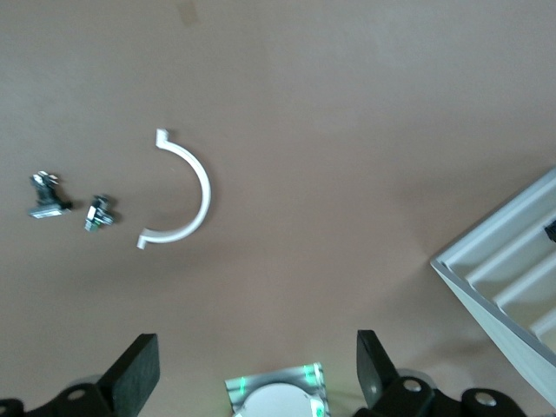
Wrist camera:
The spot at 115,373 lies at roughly 11.7 centimeters from the camera.
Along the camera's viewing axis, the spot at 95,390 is 10.6 centimeters out.
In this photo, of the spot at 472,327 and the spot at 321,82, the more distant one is the spot at 472,327.
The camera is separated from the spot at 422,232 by 59.3 centimeters.
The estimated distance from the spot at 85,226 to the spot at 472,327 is 73.3 centimeters.
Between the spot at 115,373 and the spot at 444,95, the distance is 56.8 centimeters.
